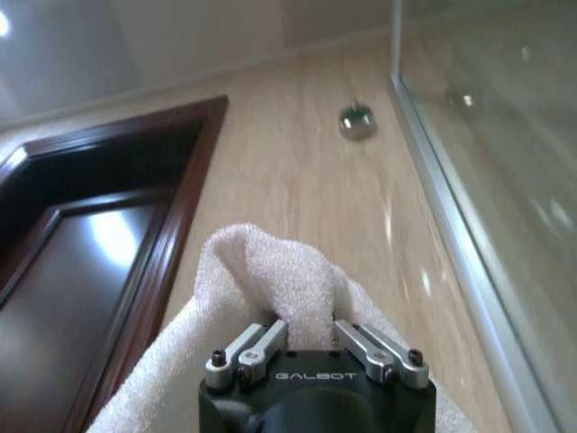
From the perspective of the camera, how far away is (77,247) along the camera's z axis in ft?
3.17

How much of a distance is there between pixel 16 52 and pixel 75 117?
27.6 cm

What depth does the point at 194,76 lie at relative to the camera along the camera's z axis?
4.221 ft

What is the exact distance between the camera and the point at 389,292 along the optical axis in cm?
52.4

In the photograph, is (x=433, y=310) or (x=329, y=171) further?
(x=329, y=171)

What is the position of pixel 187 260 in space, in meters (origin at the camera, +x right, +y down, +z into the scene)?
(-0.225, 0.068, 0.651)

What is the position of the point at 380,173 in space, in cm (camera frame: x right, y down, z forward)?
(21.5, -8.0, 68.6)

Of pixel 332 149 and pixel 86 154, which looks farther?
pixel 86 154

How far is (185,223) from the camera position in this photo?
70.4 cm

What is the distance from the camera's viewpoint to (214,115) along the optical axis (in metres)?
1.03

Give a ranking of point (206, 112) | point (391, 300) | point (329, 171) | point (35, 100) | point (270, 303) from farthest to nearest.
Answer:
point (35, 100), point (206, 112), point (329, 171), point (391, 300), point (270, 303)

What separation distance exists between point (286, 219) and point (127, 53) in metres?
1.04

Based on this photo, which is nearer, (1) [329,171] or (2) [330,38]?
(1) [329,171]

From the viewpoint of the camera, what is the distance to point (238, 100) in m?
1.09

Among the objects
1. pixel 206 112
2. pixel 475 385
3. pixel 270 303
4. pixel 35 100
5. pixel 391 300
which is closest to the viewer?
pixel 270 303

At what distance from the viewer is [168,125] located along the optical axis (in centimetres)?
105.8

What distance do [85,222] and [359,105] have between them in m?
0.98

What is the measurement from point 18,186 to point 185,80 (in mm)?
679

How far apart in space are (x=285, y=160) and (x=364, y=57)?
0.50 m

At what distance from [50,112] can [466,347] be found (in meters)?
1.79

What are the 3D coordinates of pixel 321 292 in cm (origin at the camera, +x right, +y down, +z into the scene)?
(2.1, 3.4, 18.3)

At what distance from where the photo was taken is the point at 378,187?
664mm

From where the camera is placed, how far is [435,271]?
1.721 feet
